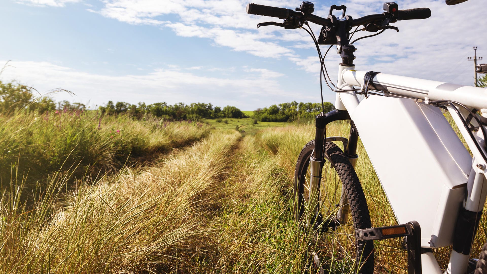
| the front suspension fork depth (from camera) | 1033 millimeters |
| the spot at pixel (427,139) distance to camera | 636 millimeters |
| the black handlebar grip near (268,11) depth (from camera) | 882 millimeters |
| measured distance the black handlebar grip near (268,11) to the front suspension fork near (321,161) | 556 millimeters |
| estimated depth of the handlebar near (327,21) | 940 millimeters |
